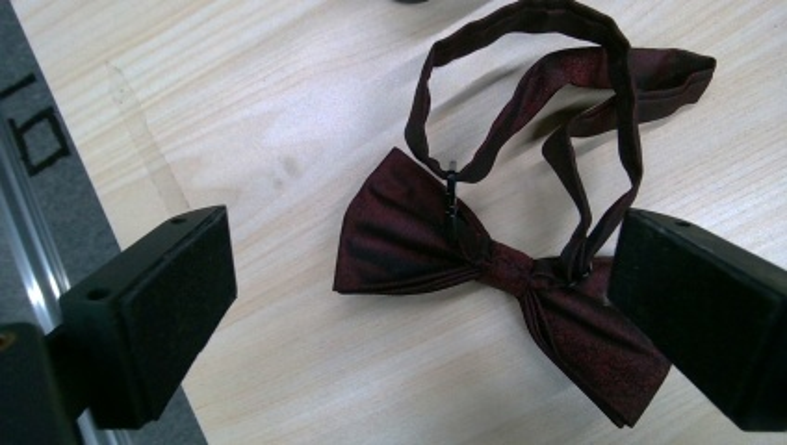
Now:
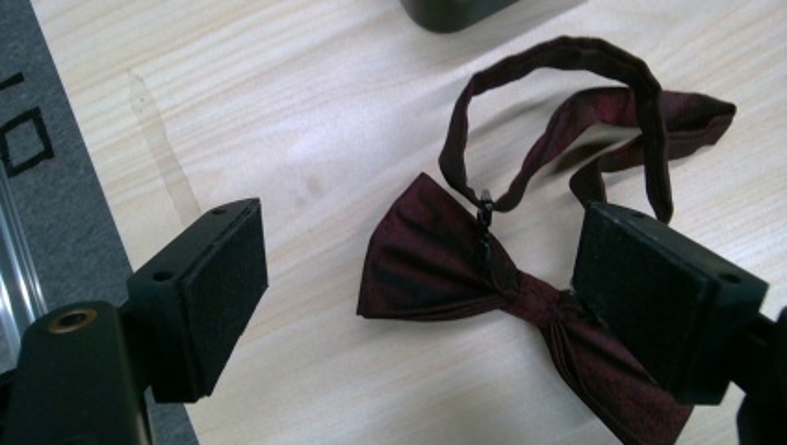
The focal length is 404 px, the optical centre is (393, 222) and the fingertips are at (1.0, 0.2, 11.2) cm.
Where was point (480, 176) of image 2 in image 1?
[453, 148]
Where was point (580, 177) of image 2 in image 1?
[550, 143]
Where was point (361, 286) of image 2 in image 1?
[336, 263]
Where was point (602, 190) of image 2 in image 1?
[572, 155]
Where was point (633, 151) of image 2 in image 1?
[607, 113]
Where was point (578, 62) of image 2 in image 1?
[546, 23]
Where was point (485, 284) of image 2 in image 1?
[455, 255]
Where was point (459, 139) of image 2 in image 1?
[422, 113]
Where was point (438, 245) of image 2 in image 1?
[411, 219]
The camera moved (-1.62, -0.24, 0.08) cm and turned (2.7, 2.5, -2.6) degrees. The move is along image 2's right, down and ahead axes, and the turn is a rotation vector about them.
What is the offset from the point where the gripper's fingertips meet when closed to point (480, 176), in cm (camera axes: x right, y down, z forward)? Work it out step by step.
Match in image 1: (453, 148)
Lens distortion: small
With the camera's turn undone = (453, 148) rotated by (-2.7, -2.5, 2.6) degrees = (438, 170)
Parallax in x = 438 - 480 = -42 px
Pixels from centre = 438 - 393 = 45 px
Depth = (focal length * move right - pixels from centre * move ahead) / parallax = (404 * (-1.62) - 45 * 0.08) / (-42) = (-654.48 - 3.6) / (-42) = -658.08 / (-42) = 15.7 cm
Right of the camera = (x - centre x) * depth / focal length = (480 - 393) * 15.7 / 404 = 3.4 cm
Down from the camera = (y - centre y) * depth / focal length = (176 - 222) * 15.7 / 404 = -1.8 cm
Offset = (right, down, depth) - fingertips = (3.4, -1.8, 15.7) - (1.0, 0.2, 11.2) = (2.4, -2.0, 4.5) cm
Between the fingers? no
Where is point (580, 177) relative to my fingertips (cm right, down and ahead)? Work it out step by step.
Match in image 1: (550, 143)
Lens distortion: small
With the camera's turn undone = (550, 143) rotated by (-2.7, -2.5, 2.6) degrees = (532, 170)
Parallax in x = 532 - 580 = -48 px
Pixels from centre = 532 - 393 = 139 px
Depth = (focal length * move right - pixels from centre * move ahead) / parallax = (404 * (-1.62) - 139 * 0.08) / (-48) = (-654.48 - 11.12) / (-48) = -665.6 / (-48) = 13.9 cm
Right of the camera = (x - centre x) * depth / focal length = (580 - 393) * 13.9 / 404 = 6.4 cm
Down from the camera = (y - centre y) * depth / focal length = (177 - 222) * 13.9 / 404 = -1.5 cm
Offset = (right, down, depth) - fingertips = (6.4, -1.5, 13.9) - (1.0, 0.2, 11.2) = (5.4, -1.7, 2.7) cm
Between the fingers? no
